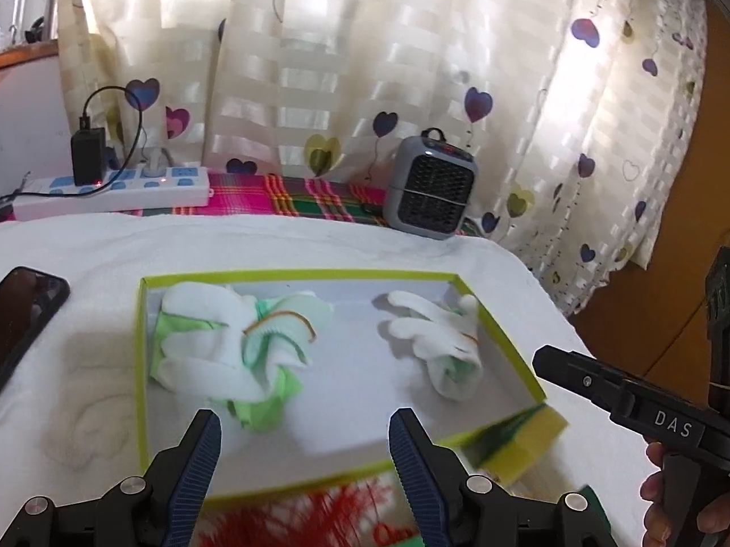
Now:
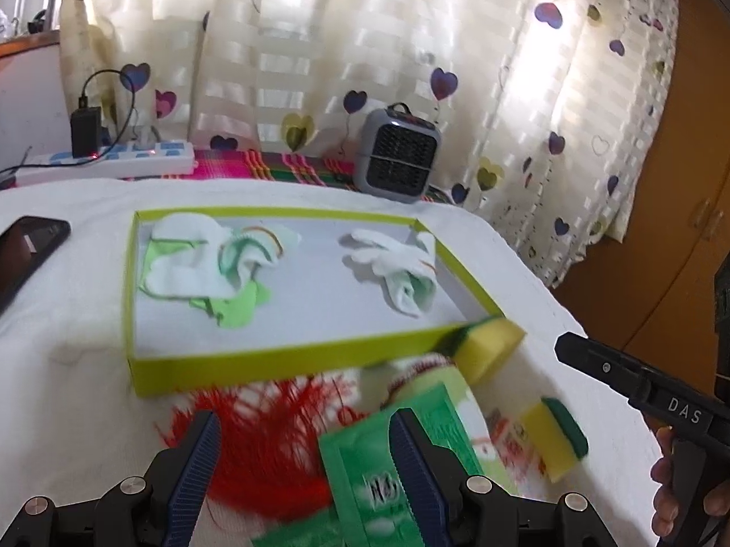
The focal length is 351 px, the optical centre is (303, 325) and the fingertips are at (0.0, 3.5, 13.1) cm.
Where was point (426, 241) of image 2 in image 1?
[469, 308]
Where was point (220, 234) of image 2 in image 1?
[243, 314]
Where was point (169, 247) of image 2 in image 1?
[183, 324]
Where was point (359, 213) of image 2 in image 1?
[395, 270]
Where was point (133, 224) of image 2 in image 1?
[140, 293]
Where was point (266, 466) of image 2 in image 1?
out of view
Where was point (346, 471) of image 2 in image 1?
out of view
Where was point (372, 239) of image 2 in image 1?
[410, 305]
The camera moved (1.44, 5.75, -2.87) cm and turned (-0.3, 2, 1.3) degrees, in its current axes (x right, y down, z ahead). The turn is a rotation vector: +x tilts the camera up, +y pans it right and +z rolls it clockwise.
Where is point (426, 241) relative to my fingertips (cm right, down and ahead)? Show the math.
In image 1: (469, 308)
Lens distortion: small
Without the rotation = (469, 308) rotated by (0.3, -2, -1.3) degrees = (454, 303)
Parallax in y = 303 - 241 = 62 px
Pixels from centre = 303 - 325 = -22 px
Depth = (focal length * move down - pixels from centre * move ahead) / parallax = (351 * 5.75 - (-22) * (-2.87)) / 62 = (2018.25 - 63.14) / 62 = 1955.11 / 62 = 31.5 cm
Right of the camera ~ 11.8 cm
Down from the camera ~ -8.0 cm
From the fingertips = (right, down, depth) - fingertips = (11.8, -8.0, 31.5) - (0.0, 3.5, 13.1) = (11.8, -11.5, 18.4) cm
Between the fingers? no
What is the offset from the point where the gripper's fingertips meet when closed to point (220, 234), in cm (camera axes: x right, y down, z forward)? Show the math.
In image 1: (243, 314)
Lens distortion: small
Without the rotation = (243, 314) rotated by (0.3, -2, -1.3) degrees = (230, 314)
Parallax in y = 314 - 234 = 80 px
Pixels from centre = 314 - 325 = -11 px
Depth = (focal length * move down - pixels from centre * move ahead) / parallax = (351 * 5.75 - (-11) * (-2.87)) / 80 = (2018.25 - 31.57) / 80 = 1986.68 / 80 = 24.8 cm
Right of the camera ~ -6.1 cm
Down from the camera ~ -6.8 cm
From the fingertips = (right, down, depth) - fingertips = (-6.1, -6.8, 24.8) - (0.0, 3.5, 13.1) = (-6.1, -10.3, 11.7) cm
Between the fingers? no
